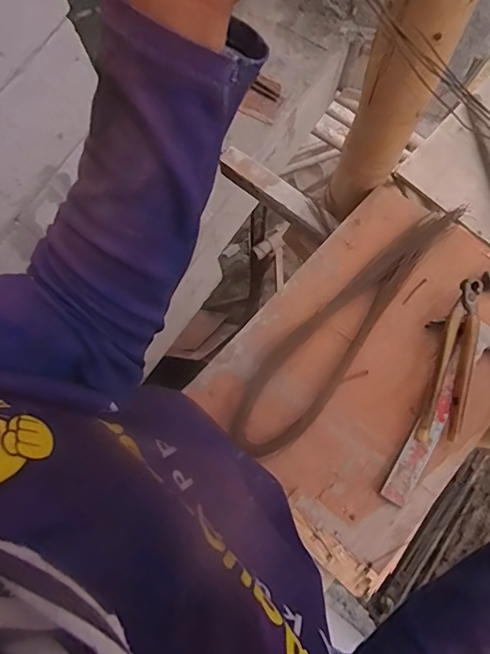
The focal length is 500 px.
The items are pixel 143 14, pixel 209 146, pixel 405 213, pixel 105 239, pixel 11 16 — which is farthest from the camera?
pixel 405 213

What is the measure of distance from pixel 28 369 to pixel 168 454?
126mm

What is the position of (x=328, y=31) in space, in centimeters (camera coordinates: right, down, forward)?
(28.0, -99.7, 167.5)

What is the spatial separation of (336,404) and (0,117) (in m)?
0.607

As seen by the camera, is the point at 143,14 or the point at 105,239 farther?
the point at 105,239

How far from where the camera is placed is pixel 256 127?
166.5 centimetres

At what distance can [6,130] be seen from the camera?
2.343ft

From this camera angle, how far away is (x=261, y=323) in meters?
0.691

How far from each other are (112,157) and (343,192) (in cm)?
56.6

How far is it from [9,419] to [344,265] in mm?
561

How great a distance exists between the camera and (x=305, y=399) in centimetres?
65.6

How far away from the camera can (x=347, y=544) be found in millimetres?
608

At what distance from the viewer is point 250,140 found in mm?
1674

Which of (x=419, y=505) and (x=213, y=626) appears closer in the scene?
(x=213, y=626)

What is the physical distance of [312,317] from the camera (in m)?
0.688

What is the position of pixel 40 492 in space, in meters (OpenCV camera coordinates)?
(-0.092, 0.074, 0.223)

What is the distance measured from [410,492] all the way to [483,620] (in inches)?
13.70

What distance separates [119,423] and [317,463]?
37.0cm

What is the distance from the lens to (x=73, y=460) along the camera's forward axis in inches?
9.87

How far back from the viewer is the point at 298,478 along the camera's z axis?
24.76 inches

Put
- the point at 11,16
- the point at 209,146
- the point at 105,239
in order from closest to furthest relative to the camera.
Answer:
the point at 209,146 < the point at 105,239 < the point at 11,16

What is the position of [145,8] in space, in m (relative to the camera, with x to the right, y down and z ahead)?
(-0.045, -0.145, 0.226)

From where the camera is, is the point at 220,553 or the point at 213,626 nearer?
the point at 213,626
